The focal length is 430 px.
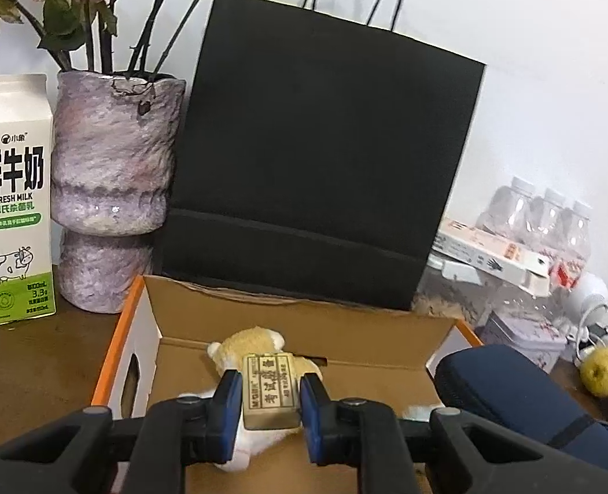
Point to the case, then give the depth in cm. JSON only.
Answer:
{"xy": [522, 398], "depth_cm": 16.1}

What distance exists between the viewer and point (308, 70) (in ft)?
1.149

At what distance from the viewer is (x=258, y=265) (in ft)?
1.341

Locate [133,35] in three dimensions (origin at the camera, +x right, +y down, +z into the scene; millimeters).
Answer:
(-182, -236, 407)

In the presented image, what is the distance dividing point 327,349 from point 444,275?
14.2 cm

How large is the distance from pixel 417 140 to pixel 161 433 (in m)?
0.351

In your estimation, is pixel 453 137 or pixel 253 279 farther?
pixel 253 279

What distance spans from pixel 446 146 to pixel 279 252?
186 mm

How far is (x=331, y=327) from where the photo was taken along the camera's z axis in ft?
1.358

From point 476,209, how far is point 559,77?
8.81 inches

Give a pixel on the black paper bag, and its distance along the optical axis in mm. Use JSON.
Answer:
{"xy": [321, 150], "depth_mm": 376}

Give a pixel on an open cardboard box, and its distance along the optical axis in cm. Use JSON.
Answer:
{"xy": [303, 306], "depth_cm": 39.9}

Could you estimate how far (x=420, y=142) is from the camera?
37.5 cm

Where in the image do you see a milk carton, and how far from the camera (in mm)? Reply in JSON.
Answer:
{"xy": [14, 201], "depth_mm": 313}

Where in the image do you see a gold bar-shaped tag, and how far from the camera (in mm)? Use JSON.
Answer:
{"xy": [269, 378], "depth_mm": 153}

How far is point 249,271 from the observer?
0.410 meters

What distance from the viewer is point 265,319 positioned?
398 mm

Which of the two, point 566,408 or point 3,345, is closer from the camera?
point 566,408

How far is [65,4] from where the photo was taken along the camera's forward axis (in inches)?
11.48

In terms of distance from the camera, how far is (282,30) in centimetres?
33.7

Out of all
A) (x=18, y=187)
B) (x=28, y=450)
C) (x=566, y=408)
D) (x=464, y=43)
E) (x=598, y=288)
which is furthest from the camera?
(x=598, y=288)

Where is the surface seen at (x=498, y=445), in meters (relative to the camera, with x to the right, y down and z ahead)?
(0.044, 0.042, 0.080)
